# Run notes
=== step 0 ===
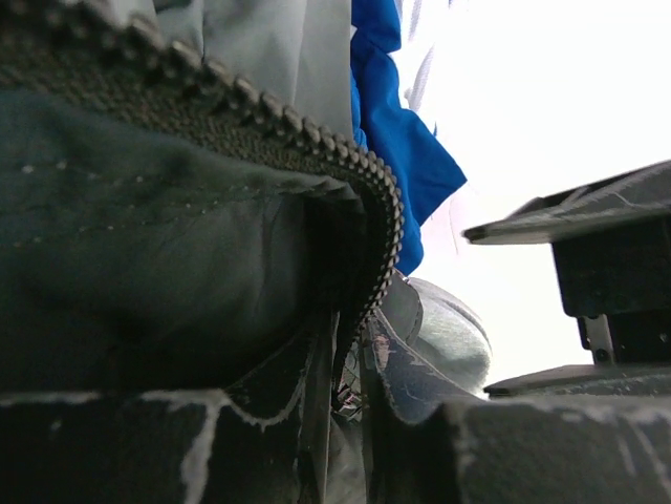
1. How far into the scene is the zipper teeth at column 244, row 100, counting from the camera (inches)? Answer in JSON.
{"estimate_in": 3.0}
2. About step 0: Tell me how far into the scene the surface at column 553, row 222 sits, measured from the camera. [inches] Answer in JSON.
{"estimate_in": 6.7}
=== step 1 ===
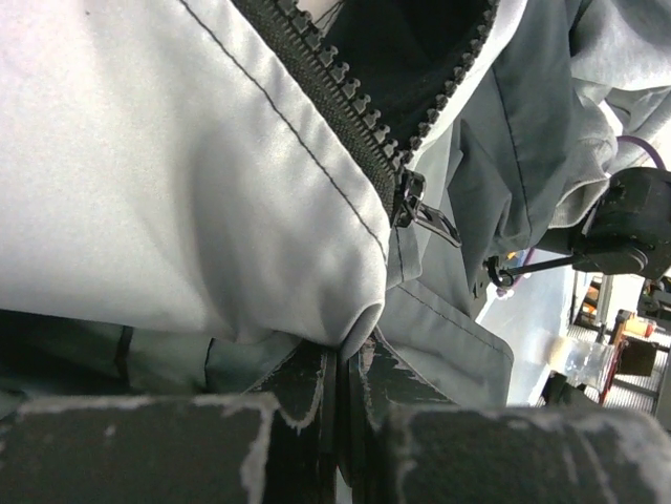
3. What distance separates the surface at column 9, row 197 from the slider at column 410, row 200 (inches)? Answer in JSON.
{"estimate_in": 2.9}
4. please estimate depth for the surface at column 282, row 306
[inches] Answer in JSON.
{"estimate_in": 3.9}
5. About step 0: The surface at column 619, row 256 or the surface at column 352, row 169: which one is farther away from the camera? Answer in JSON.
{"estimate": "surface at column 619, row 256"}
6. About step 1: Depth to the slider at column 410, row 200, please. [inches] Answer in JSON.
{"estimate_in": 3.9}
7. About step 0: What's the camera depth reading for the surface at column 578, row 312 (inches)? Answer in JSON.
{"estimate_in": 8.4}
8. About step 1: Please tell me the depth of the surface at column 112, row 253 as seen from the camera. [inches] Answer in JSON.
{"estimate_in": 3.5}
